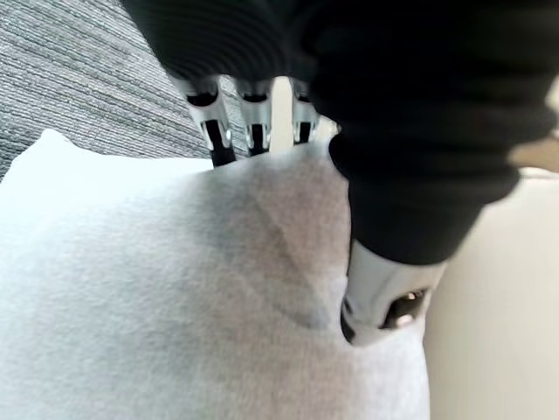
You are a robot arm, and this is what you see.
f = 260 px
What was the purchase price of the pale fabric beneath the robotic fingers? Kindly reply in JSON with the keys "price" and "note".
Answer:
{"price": null, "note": "The price of the fabric cannot be determined from the photo."}
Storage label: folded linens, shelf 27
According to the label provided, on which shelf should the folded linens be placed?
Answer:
The folded linens should be placed on shelf 27.
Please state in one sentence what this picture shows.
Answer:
The picture shows a black and silver robotic hand in close contact with a piece of pale grey fabric.
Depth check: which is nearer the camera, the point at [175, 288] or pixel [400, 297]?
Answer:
pixel [400, 297]
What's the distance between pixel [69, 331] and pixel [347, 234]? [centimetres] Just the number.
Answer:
10.9
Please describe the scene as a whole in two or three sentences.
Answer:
A robotic hand with black, ribbed coverings and silver finger segments reaches down from the top of the view onto pale grey fabric. A darker grey, ridged surface is visible at the upper left, and a smooth cream-coloured surface lies at the right.
